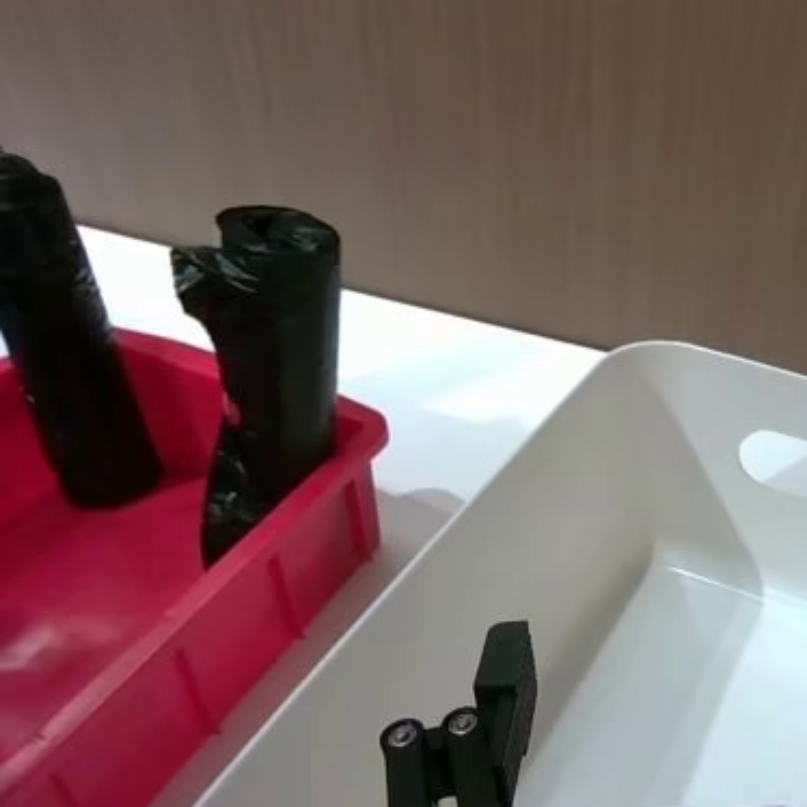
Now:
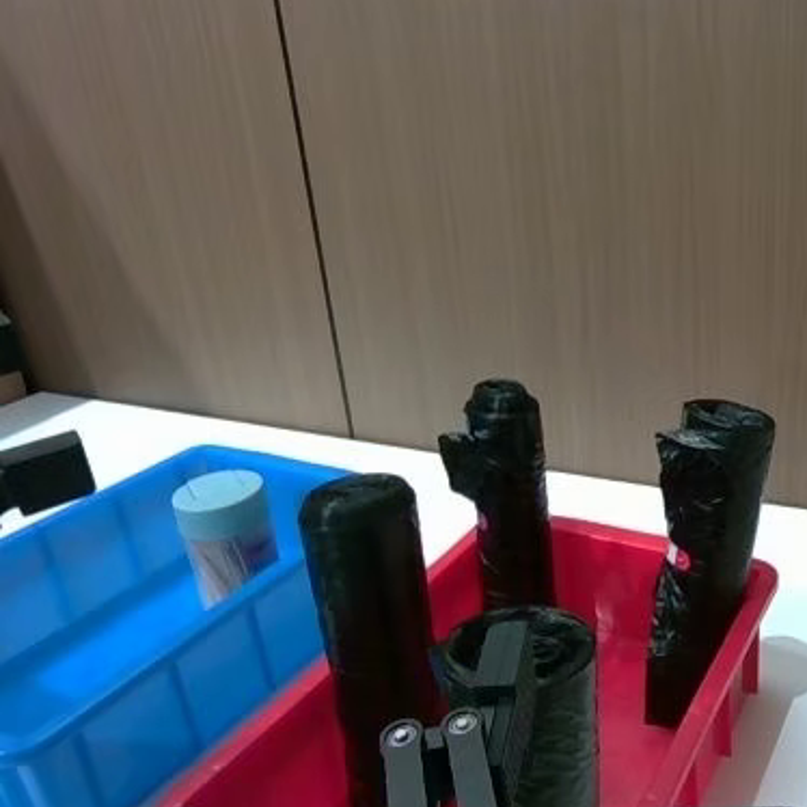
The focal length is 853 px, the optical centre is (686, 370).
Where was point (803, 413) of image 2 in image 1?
[531, 222]
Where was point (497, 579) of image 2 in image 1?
[46, 410]
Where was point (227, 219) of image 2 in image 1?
out of view
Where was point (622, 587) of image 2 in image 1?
hidden
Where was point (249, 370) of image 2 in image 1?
out of view
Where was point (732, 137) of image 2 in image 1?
out of view
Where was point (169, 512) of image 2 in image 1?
out of view
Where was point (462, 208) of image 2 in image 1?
out of view
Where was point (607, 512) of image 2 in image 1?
hidden
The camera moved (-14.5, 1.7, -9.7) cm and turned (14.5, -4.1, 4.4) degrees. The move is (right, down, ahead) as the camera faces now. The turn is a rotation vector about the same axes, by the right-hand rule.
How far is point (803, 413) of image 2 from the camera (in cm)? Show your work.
Same point in image 1: (531, 222)
Lens distortion: small
Without the rotation = (531, 222) rotated by (-14.5, 4.1, -4.4) degrees = (592, 450)
Disparity in x = 592 - 803 = -211 px
Pixels from centre = 592 - 686 = -94 px
Depth = (focal length * move right - pixels from centre * move ahead) / disparity = (853 * (-14.5) - (-94) * (-9.7)) / (-211) = (-12368.5 - 911.8) / (-211) = -13280.3 / (-211) = 62.9 cm
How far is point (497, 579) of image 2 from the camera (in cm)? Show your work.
Same point in image 1: (46, 410)
Lens distortion: too large to triangulate
Depth: about 46.5 cm
